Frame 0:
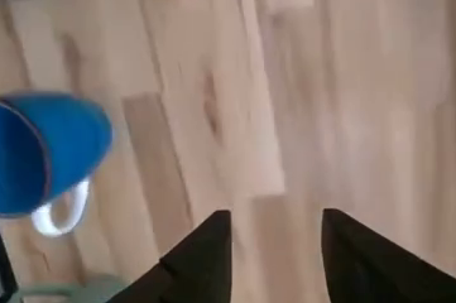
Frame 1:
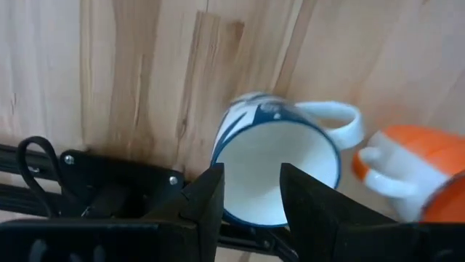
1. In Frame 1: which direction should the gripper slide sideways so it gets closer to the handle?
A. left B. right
B.
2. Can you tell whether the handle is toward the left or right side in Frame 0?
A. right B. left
B.
